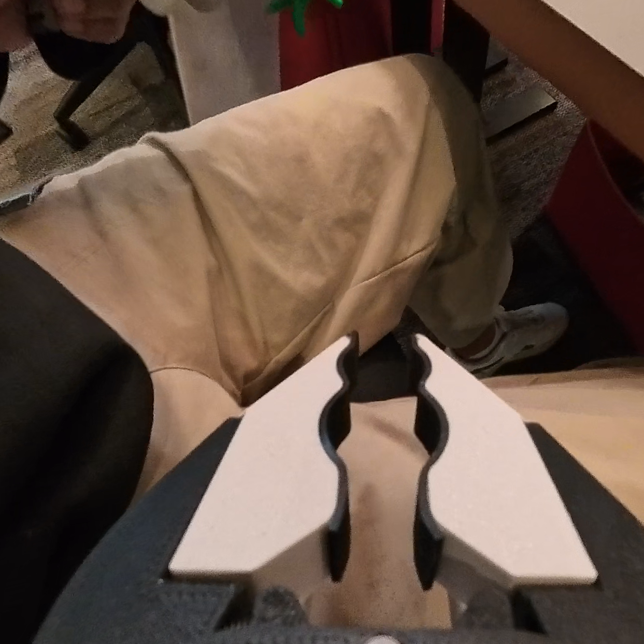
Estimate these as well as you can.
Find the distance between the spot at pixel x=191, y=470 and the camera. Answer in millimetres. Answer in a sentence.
Looking through the camera, the spot at pixel x=191, y=470 is about 82mm away.
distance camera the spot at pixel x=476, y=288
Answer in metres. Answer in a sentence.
From the lens, the spot at pixel x=476, y=288 is about 0.454m away.
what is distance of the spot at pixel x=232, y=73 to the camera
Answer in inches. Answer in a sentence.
The range from the camera to the spot at pixel x=232, y=73 is 33.9in.
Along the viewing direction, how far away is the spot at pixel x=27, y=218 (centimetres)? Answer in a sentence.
In this image, the depth of the spot at pixel x=27, y=218 is roughly 28.7cm.
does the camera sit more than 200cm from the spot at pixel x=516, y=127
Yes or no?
no
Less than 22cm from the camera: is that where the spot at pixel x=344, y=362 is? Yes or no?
yes
